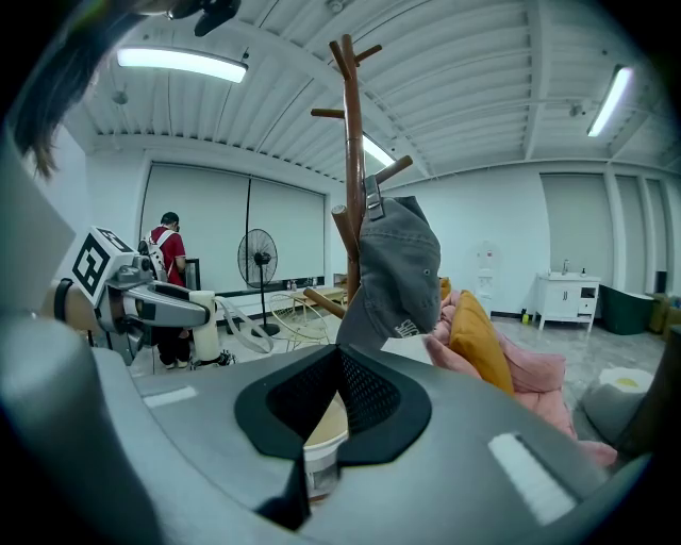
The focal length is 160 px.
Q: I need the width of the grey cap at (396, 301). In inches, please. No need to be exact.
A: 4 in
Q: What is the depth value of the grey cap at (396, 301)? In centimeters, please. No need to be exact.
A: 19 cm
